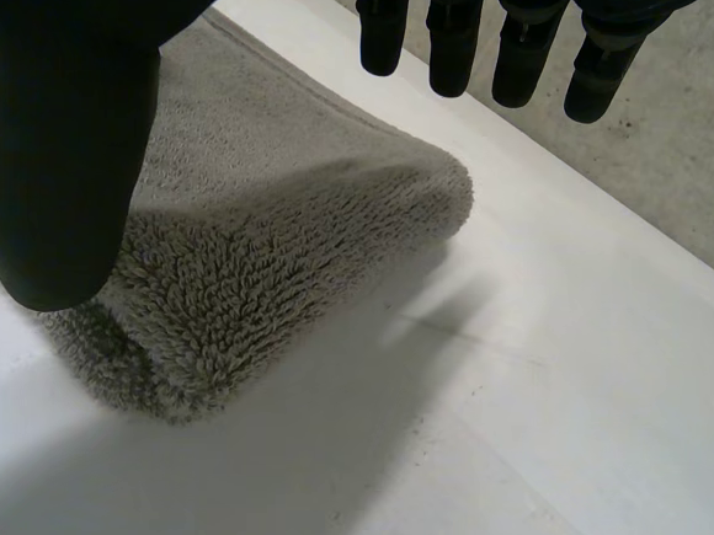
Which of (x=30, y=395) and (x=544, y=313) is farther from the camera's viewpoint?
(x=544, y=313)

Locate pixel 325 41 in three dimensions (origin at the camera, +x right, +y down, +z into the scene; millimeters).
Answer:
(-33, -238, 508)

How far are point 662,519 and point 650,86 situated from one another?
538mm

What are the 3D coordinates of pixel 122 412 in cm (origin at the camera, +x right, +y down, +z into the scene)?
(-6.4, 3.9, 13.1)

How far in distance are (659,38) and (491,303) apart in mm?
490

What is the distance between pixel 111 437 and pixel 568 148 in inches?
25.32

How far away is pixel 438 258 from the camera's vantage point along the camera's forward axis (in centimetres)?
26.1

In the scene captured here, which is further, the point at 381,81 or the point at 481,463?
the point at 381,81

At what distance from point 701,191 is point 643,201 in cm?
6.0

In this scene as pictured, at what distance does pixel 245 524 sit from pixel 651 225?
630mm

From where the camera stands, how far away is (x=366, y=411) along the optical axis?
6.44 inches

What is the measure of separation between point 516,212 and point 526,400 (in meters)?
0.20

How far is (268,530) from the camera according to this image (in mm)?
122

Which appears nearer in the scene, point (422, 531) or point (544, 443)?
point (422, 531)

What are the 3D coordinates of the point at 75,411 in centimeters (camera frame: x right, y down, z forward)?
(-7.4, 3.8, 12.7)

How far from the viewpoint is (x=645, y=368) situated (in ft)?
0.91

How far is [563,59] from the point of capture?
23.86 inches

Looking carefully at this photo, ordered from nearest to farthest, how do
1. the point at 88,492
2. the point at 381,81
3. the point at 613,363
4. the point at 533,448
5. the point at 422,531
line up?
the point at 88,492 → the point at 422,531 → the point at 533,448 → the point at 613,363 → the point at 381,81

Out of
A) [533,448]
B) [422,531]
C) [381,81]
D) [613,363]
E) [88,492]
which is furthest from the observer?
[381,81]

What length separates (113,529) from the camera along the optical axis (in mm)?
106

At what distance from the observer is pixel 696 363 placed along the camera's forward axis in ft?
1.04

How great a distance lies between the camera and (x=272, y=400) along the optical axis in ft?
0.50

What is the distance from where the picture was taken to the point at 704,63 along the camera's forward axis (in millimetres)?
531
